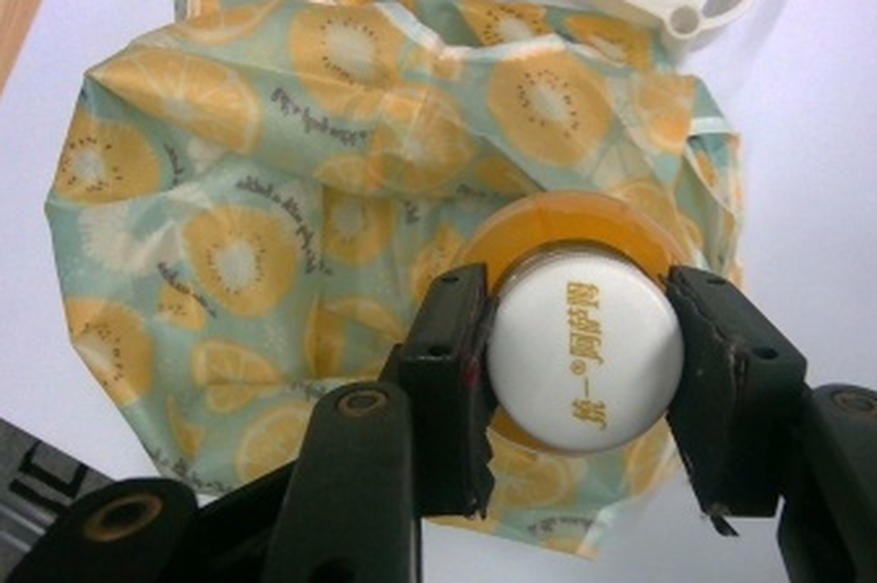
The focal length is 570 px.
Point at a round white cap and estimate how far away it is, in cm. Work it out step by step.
Position in the image: (584, 344)
Edge pixels: (584, 251), (584, 451)
Apparent size = 451 − 251 = 200 px
True size ≈ 3.4 cm
Depth = focal length × true size ÷ apparent size = 570 × 3.4 ÷ 200 = 9.7 cm
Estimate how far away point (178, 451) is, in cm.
23.7
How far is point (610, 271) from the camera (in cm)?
9.1
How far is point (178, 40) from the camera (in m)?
0.202
